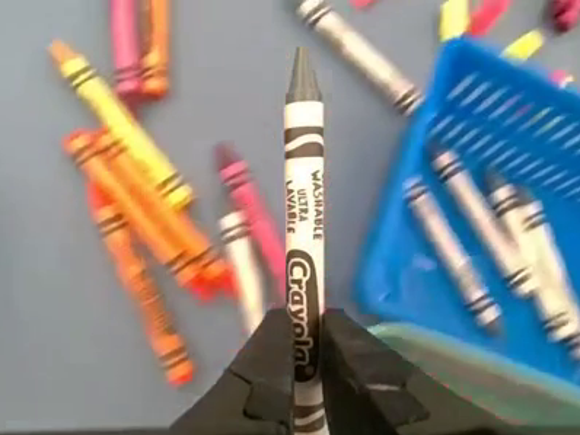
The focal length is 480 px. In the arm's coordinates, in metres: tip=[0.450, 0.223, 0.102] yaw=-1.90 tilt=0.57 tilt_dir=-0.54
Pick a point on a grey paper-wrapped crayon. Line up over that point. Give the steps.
Grey paper-wrapped crayon: pixel (300, 218)
Spot straight below the gripper: (254, 347)
Offset right in the image ≈ -0.003 m
Offset up in the image ≈ 0.025 m
Image right, in the arm's axes = (cos(yaw), sin(yaw)) = (cos(-1.90), sin(-1.90)) = (-0.323, -0.946)
Image up, in the arm's axes = (-sin(yaw), cos(yaw)) = (0.946, -0.323)
Move = offset right × image right + offset up × image up = -0.003 × (-0.323, -0.946) + 0.025 × (0.946, -0.323) = (0.025, -0.005) m
New position = tip + move = (0.450, 0.223) + (0.025, -0.005) = (0.475, 0.218) m
Distance to move = √(0.025² + (-0.005)²) = 0.025 m
Lined up to begin with (within 0.02 m)? 0.025 ≥ 0.02, so no
